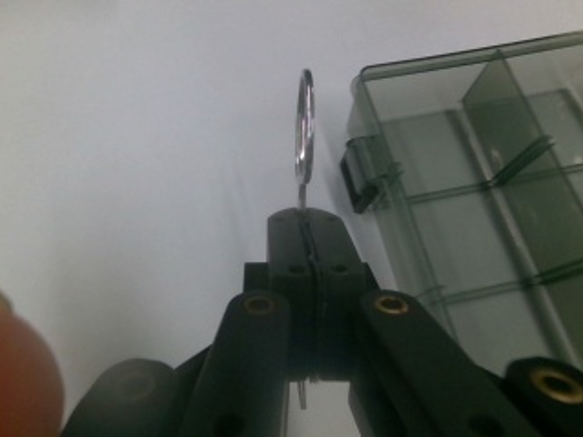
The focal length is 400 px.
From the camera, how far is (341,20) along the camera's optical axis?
23.3 cm

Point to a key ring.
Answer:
[303, 117]

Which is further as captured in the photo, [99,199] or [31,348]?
[99,199]

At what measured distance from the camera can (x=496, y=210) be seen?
0.192 metres

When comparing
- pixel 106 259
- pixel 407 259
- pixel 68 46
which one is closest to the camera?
pixel 407 259

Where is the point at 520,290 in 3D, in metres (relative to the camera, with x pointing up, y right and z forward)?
(-0.031, 0.099, 0.179)

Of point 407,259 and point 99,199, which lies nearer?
point 407,259

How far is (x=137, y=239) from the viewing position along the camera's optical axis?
18.2 centimetres

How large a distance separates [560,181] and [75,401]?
21.1cm

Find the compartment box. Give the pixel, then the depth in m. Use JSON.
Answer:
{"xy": [520, 182], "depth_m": 0.180}

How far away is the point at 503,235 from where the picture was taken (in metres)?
0.188

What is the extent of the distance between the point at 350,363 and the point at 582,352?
0.136m

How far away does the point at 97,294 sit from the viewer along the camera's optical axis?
0.172m

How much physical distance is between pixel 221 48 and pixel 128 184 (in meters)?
0.096

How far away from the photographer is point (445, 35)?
0.231 m

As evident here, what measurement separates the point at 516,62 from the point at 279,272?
171 mm

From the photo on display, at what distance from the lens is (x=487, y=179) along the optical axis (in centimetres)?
19.7

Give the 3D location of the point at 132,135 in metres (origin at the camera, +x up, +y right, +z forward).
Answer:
(0.043, -0.083, 0.202)

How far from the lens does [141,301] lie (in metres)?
0.172
